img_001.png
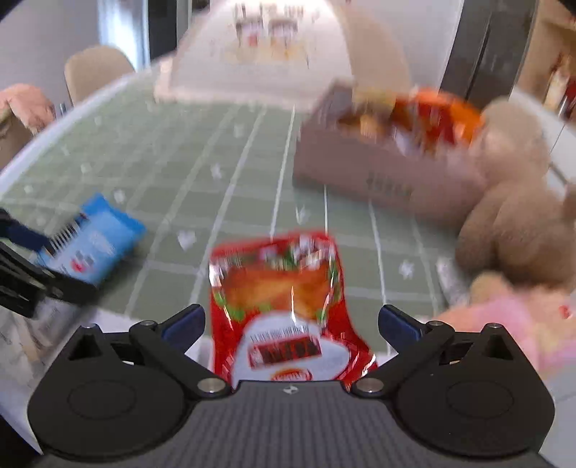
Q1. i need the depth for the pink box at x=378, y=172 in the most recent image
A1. 24.4 cm.

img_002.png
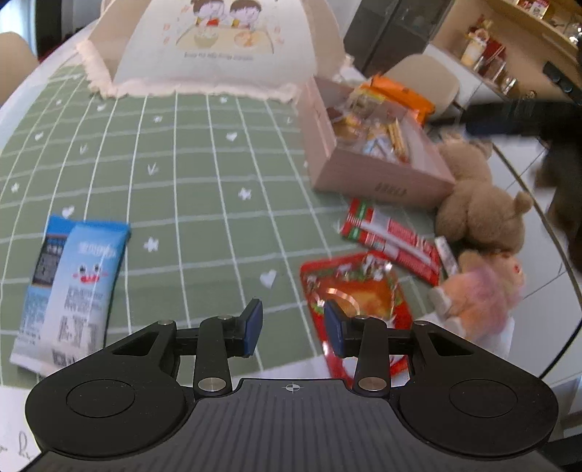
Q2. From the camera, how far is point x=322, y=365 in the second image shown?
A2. 20.8 cm.

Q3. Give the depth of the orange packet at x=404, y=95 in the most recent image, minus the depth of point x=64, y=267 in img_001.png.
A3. 27.3 cm.

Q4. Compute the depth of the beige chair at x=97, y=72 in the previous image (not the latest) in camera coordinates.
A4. 72.5 cm.

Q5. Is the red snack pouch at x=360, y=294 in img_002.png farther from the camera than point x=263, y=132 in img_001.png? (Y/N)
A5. N.

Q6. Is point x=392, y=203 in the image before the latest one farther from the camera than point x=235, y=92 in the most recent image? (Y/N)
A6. N.

